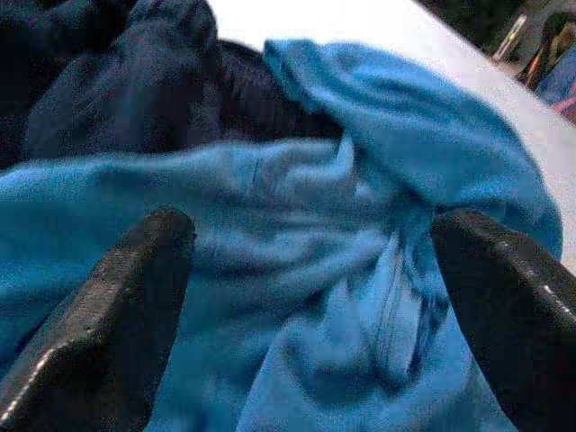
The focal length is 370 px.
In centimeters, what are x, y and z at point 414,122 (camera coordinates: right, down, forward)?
(5.7, -4.0, 16.3)

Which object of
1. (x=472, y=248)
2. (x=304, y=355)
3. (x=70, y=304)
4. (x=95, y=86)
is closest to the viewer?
(x=70, y=304)

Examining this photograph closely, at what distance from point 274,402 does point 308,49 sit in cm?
15.5

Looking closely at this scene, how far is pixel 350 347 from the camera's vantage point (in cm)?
12.0

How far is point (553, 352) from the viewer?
61 mm

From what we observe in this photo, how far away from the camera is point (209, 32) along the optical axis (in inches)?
7.83

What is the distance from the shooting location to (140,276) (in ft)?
0.219

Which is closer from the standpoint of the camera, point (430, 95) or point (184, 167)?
point (184, 167)

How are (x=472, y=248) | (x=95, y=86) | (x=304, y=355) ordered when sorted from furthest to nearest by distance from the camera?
1. (x=95, y=86)
2. (x=304, y=355)
3. (x=472, y=248)

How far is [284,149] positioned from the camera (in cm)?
14.9

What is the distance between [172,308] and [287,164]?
3.23 inches

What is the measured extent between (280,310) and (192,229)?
0.156 feet

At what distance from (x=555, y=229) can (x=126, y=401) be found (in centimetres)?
17.3

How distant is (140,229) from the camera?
81 millimetres

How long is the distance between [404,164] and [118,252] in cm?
12.9

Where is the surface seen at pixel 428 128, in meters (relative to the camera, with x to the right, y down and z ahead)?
(0.062, -0.037, 0.160)

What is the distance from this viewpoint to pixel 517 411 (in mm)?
68

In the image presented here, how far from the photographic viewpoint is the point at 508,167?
15.5 centimetres

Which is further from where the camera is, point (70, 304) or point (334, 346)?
point (334, 346)

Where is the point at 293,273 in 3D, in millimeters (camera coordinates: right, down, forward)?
(2, 23, 133)

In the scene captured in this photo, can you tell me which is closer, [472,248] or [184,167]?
[472,248]

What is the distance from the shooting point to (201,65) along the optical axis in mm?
184

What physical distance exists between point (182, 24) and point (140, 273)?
166 millimetres
